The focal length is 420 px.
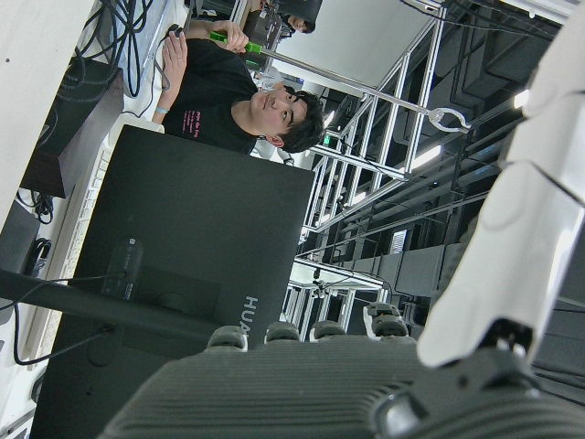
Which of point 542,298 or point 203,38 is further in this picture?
point 203,38

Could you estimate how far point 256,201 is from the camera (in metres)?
0.655

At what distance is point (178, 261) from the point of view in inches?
25.05

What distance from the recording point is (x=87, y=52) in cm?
69.4

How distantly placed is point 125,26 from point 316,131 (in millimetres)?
845

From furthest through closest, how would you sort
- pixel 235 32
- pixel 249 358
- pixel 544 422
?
1. pixel 235 32
2. pixel 249 358
3. pixel 544 422

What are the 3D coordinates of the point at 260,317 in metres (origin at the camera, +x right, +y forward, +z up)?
(-0.050, 0.636, -0.143)

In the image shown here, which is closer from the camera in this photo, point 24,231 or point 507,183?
point 507,183

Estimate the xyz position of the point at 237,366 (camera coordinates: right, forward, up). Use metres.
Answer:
(-0.013, 0.097, -0.033)

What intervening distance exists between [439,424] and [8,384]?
88.6cm

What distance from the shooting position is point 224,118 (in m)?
1.442

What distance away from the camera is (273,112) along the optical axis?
135.3 centimetres

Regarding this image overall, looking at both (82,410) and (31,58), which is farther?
(82,410)

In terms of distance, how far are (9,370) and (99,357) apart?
0.239 metres

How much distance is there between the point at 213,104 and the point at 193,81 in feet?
0.322

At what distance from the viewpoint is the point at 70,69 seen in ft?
1.857

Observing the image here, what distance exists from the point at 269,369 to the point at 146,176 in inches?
23.87

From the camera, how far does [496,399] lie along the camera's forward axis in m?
0.072

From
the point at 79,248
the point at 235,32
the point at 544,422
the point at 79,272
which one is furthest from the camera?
the point at 235,32

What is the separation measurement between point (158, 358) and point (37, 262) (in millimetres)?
258

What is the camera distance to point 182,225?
0.644 m

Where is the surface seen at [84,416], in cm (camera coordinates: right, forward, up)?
(-30.4, 61.3, -28.2)

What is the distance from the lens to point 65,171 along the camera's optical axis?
0.562 metres
